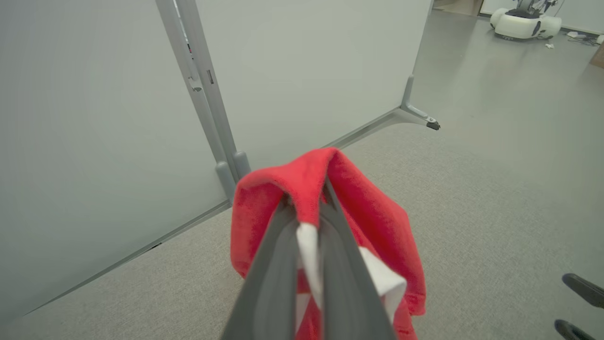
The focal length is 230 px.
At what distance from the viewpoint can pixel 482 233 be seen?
329mm

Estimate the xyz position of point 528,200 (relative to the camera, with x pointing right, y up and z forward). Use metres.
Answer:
(0.381, -0.063, 0.370)

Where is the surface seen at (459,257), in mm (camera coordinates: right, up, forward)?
(213, -129, 304)

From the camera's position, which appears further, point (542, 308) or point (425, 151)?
point (425, 151)

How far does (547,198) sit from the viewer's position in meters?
0.372

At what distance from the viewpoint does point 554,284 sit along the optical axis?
0.273 metres

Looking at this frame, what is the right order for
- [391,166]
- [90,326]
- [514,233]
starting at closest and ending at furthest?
1. [90,326]
2. [514,233]
3. [391,166]

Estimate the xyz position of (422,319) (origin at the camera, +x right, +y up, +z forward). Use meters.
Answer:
(0.135, -0.177, 0.251)

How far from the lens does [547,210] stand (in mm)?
353

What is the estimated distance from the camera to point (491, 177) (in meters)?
0.410

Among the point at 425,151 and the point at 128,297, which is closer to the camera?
the point at 128,297

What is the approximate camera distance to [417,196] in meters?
0.384

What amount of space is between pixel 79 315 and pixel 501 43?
10.558 feet

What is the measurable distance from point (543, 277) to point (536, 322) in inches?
2.61

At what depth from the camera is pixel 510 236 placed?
0.324 m

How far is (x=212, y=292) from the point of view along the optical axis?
279 millimetres

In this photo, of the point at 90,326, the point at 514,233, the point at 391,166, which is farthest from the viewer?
the point at 391,166

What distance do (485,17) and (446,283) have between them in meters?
4.043

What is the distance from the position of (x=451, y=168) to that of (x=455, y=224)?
133mm

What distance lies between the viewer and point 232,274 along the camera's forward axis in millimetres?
295

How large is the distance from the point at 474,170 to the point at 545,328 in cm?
25.9

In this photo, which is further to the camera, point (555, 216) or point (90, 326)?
point (555, 216)

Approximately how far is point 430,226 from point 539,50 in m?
2.856
